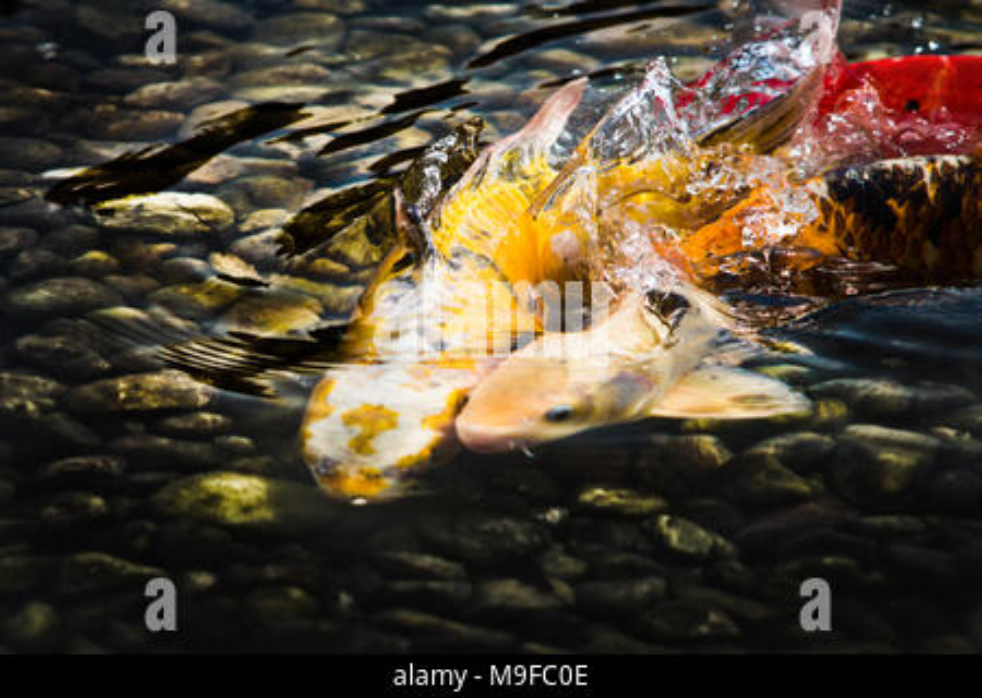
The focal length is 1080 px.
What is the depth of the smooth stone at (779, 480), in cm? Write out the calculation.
Edge pixels: (726, 486), (819, 486)
Real size ≈ 19.8 cm
Size in pixels = 819 - 726 = 93 px
Distance from the camera = focal length · real size / size in pixels = 1080 · 19.8 / 93 = 229.9 cm
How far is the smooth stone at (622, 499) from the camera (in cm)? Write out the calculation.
Edge pixels: (575, 497), (667, 507)
Real size ≈ 19.5 cm
Size in pixels = √((667 - 575)² + (507 - 497)²) = 93 px
Distance from the camera = focal length · real size / size in pixels = 1080 · 19.5 / 93 = 226.5 cm
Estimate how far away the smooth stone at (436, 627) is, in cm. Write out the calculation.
Edge pixels: (371, 617), (519, 649)
Real size ≈ 27.8 cm
Size in pixels = √((519 - 371)² + (649 - 617)²) = 151 px
Distance from the camera = focal length · real size / size in pixels = 1080 · 27.8 / 151 = 198.8 cm
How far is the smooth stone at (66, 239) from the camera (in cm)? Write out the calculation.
Edge pixels: (44, 248), (99, 232)
Real size ≈ 17.3 cm
Size in pixels = √((99 - 44)² + (248 - 232)²) = 57 px
Distance from the camera = focal length · real size / size in pixels = 1080 · 17.3 / 57 = 327.8 cm
